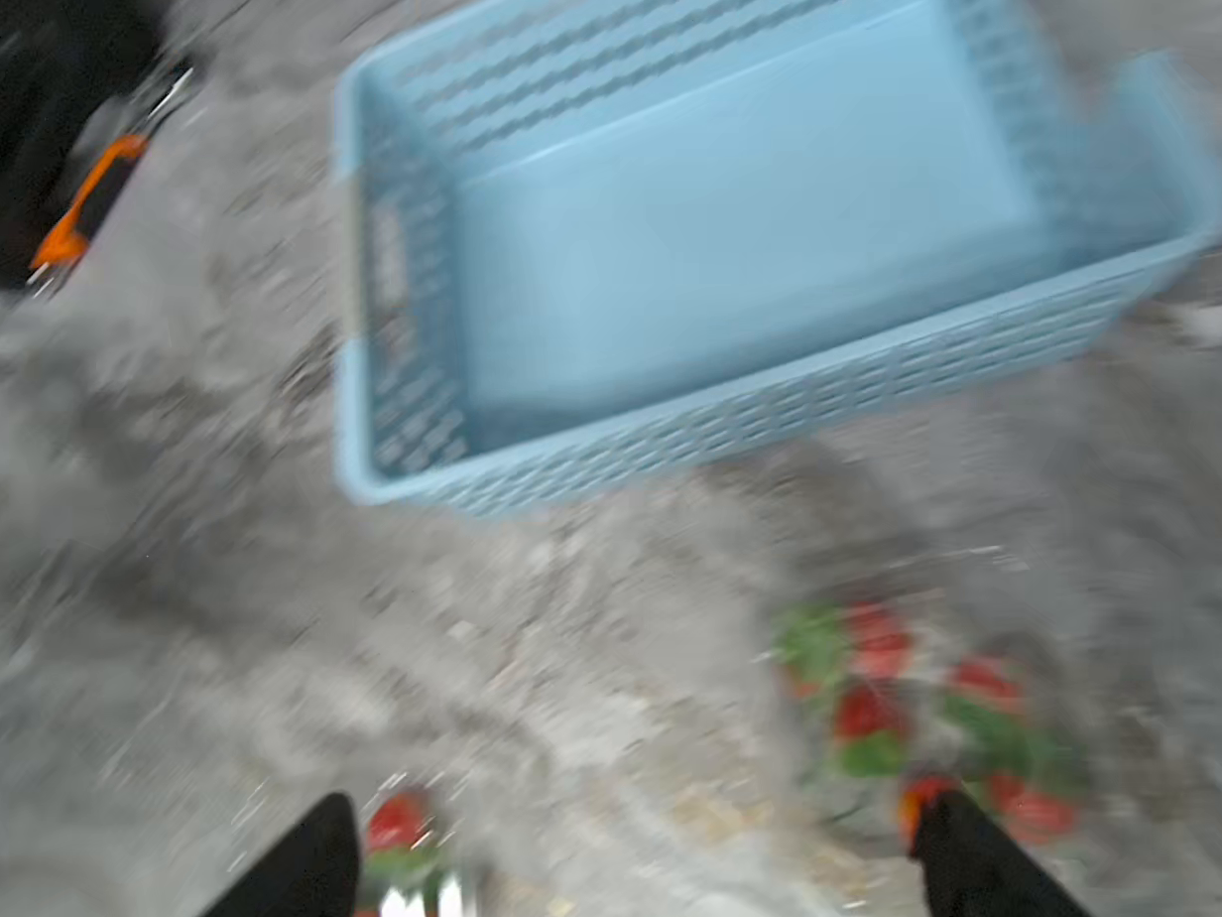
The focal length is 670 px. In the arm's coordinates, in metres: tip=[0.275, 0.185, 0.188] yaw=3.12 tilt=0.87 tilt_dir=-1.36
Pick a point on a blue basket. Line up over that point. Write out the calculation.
Blue basket: at (738, 191)
Spot straight below the gripper: (776, 776)
Gap right in the image ≈ -0.004 m
Gap up in the image ≈ 0.257 m
Image right, in the arm's axes = (cos(yaw), sin(yaw)) = (cos(3.12), sin(3.12)) = (-1.000, 0.022)
Image up, in the arm's axes = (-sin(yaw), cos(yaw)) = (-0.022, -1.000)
Move = gap right × image right + gap up × image up = -0.004 × (-1.000, 0.022) + 0.257 × (-0.022, -1.000) = (-0.002, -0.257) m
New position = tip + move = (0.275, 0.185) + (-0.002, -0.257) = (0.273, -0.072) m
Distance to move = √((-0.002)² + (-0.257)²) = 0.257 m
Lined up before moving (within 0.02 m)? 0.257 ≥ 0.02, so no
